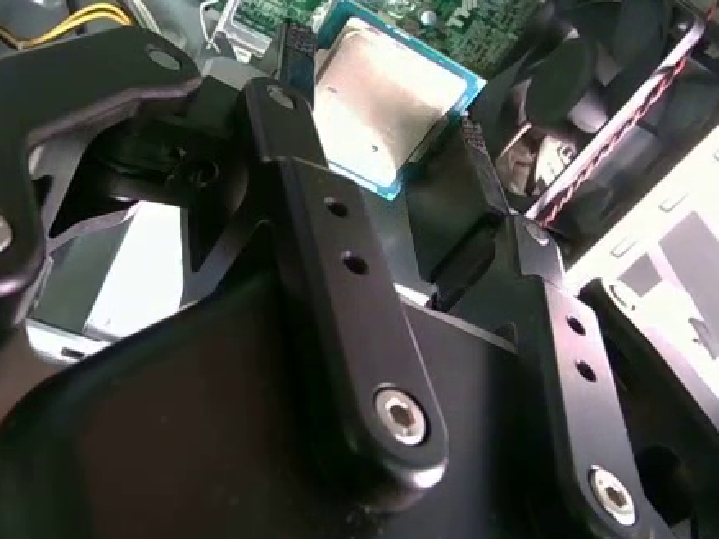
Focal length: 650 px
In this photo, of the point at [713, 508] and the point at [406, 375], the one closer to the camera is the point at [406, 375].
Of the point at [572, 230] and the point at [341, 212], the more distant from the viewpoint is the point at [572, 230].
The camera sees the point at [253, 205] at a depth of ten centimetres.
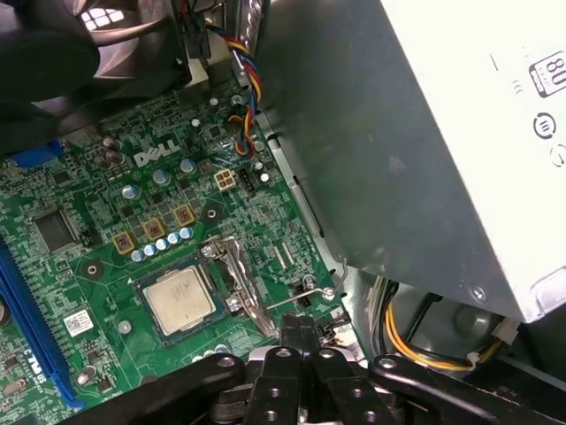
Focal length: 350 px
In this photo, of the point at [135, 51] and the point at [25, 391], the one closer to the camera is the point at [135, 51].
Of the point at [371, 158] and the point at [213, 290], the more distant from the viewpoint is the point at [213, 290].
The camera sees the point at [563, 223] at a depth of nine centimetres.
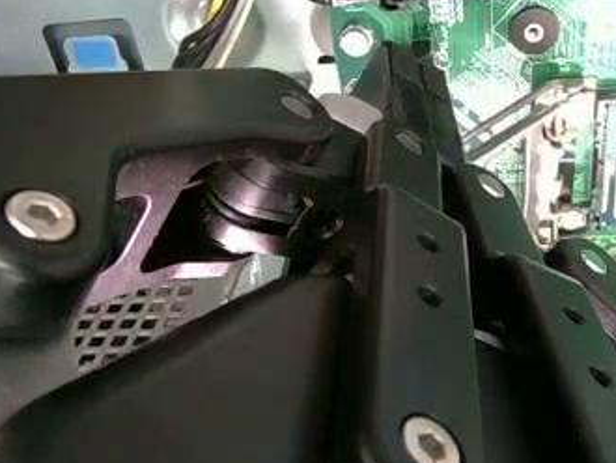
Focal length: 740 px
In this photo, of the point at [0, 320] and the point at [295, 269], the one closer to the camera is the point at [0, 320].
Of the point at [588, 266] and the point at [316, 413], the more distant from the viewpoint is the point at [588, 266].
The camera sees the point at [210, 88] at a depth of eleven centimetres.
